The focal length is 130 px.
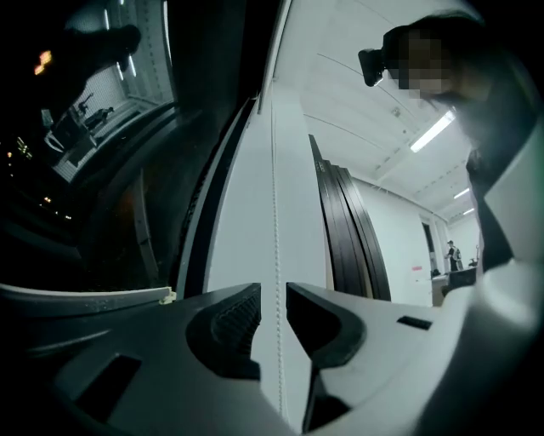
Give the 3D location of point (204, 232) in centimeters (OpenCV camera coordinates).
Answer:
(-12.7, 2.4, 21.8)

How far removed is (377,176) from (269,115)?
2634 mm

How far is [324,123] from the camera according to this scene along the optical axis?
1.446 meters

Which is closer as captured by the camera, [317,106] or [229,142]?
[229,142]

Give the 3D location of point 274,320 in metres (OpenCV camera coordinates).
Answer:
(0.001, 0.193, 0.206)

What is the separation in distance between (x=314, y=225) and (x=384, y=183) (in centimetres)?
303.2

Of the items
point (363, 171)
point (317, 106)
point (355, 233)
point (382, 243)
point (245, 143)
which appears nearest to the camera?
point (245, 143)

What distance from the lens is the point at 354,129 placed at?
4.706 feet

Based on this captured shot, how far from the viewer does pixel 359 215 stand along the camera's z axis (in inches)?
23.72

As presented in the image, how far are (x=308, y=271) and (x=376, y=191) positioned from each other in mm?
3012

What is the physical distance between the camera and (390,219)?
203.8cm

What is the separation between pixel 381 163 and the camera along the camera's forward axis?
1.880 m

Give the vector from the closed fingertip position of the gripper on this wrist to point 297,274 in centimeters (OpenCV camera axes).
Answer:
(4.0, 6.2, 14.2)

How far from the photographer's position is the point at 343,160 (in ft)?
6.483

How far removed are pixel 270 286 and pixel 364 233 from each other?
1.873 feet

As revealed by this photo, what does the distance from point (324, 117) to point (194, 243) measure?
1.981 metres

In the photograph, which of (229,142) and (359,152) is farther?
(359,152)

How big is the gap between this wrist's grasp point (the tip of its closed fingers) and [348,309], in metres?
0.064

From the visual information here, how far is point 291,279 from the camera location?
9.63 inches

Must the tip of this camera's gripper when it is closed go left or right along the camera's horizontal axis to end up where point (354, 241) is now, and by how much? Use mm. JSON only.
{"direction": "right", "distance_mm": 368}

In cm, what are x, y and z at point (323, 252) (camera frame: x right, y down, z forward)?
(11.6, 7.8, 28.4)

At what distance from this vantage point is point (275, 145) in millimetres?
395

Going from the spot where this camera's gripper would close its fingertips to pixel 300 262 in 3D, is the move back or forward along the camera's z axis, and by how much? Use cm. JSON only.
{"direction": "forward", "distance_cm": 15.3}

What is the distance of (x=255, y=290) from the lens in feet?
0.306

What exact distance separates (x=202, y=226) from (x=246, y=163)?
207 mm

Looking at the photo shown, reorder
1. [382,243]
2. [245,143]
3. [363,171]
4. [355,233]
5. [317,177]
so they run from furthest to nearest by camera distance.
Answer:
1. [363,171]
2. [382,243]
3. [355,233]
4. [317,177]
5. [245,143]
